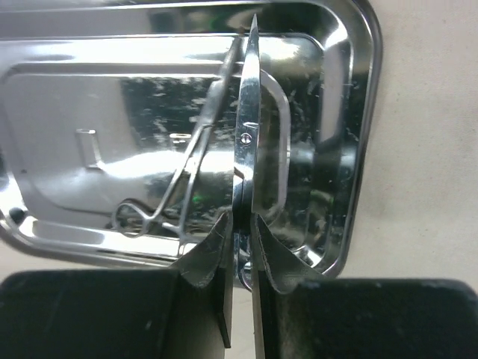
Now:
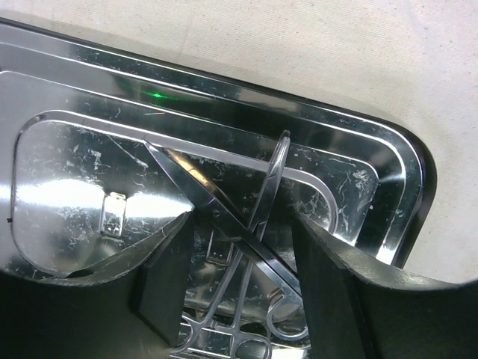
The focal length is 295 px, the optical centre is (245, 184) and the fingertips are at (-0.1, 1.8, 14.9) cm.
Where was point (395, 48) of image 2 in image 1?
out of view
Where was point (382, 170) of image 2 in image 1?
[322, 37]
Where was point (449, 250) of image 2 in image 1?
[428, 117]
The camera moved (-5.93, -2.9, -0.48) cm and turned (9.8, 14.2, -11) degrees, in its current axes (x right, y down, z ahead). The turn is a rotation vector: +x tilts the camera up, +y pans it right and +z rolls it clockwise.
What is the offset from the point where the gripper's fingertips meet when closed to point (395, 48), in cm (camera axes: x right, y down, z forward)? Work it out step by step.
In image 1: out of view, so can't triangulate
Estimated depth ≈ 13.2 cm
Right of the camera = (x − centre x) × depth ÷ focal length = (395 − 245) × 13.2 ÷ 295 = 6.7 cm
Down from the camera = (y − centre y) × depth ÷ focal length = (48 − 184) × 13.2 ÷ 295 = -6.1 cm
Offset = (right, down, depth) − fingertips = (6.7, -6.1, 13.2) − (-0.1, 1.8, 14.9) = (6.8, -7.9, -1.7) cm
Would closing now pinch that exact spot? no
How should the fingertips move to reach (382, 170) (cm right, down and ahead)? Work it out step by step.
In image 1: (322, 37)
Lens distortion: small
Without the rotation = (322, 37) rotated by (-9.8, -14.2, 11) degrees = (264, 109)
Disparity in x = 264 − 382 = -118 px
Pixels from centre = 264 − 245 = 19 px
Depth = (focal length × move right − pixels from centre × move ahead) ÷ disparity = (295 × (-5.93) − 19 × (-0.48)) ÷ (-118) = (-1749.35 − (-9.12)) ÷ (-118) = -1740.23 ÷ (-118) = 14.7 cm
Right of the camera = (x − centre x) × depth ÷ focal length = (382 − 245) × 14.7 ÷ 295 = 6.8 cm
Down from the camera = (y − centre y) × depth ÷ focal length = (170 − 184) × 14.7 ÷ 295 = -0.7 cm
Offset = (right, down, depth) − fingertips = (6.8, -0.7, 14.7) − (-0.1, 1.8, 14.9) = (6.9, -2.5, -0.2) cm
Would closing now pinch that exact spot? no
